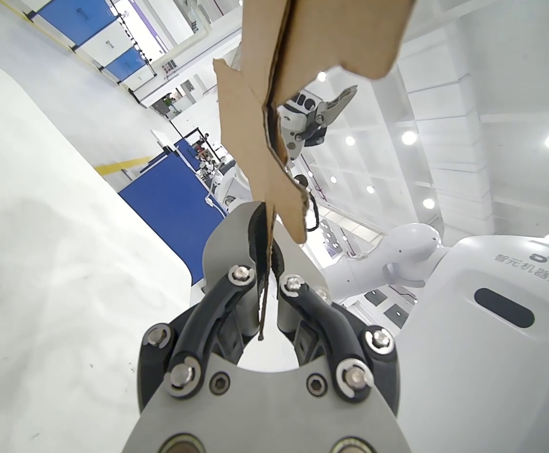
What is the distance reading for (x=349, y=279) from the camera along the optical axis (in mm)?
516

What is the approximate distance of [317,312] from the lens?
0.256 feet

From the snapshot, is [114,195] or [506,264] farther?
[114,195]

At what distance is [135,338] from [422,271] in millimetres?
532

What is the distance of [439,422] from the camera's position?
0.257m

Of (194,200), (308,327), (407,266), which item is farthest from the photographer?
(194,200)

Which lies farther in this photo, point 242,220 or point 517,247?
point 517,247

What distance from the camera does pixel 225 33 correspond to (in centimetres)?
512.9

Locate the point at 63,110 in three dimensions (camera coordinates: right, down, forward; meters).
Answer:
(-2.116, -1.161, 2.086)

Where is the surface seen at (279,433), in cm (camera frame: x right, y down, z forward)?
(0.1, 4.6, 4.9)

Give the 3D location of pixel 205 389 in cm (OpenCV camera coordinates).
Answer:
(-1.7, 4.1, 5.6)

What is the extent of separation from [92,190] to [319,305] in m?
0.523

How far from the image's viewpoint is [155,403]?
5.3 cm

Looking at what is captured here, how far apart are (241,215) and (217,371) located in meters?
0.072

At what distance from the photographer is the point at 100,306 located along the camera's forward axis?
0.923ft

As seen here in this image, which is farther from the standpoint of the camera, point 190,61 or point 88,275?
point 190,61

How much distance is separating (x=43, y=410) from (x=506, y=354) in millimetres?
468

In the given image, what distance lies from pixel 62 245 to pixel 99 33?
214.48 inches

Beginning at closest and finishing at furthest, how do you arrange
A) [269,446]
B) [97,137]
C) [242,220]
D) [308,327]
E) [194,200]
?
[269,446] < [308,327] < [242,220] < [194,200] < [97,137]

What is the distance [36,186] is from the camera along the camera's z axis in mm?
301

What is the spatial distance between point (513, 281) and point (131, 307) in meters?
0.522

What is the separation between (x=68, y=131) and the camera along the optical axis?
194.8 centimetres

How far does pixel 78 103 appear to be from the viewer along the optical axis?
8.349 feet
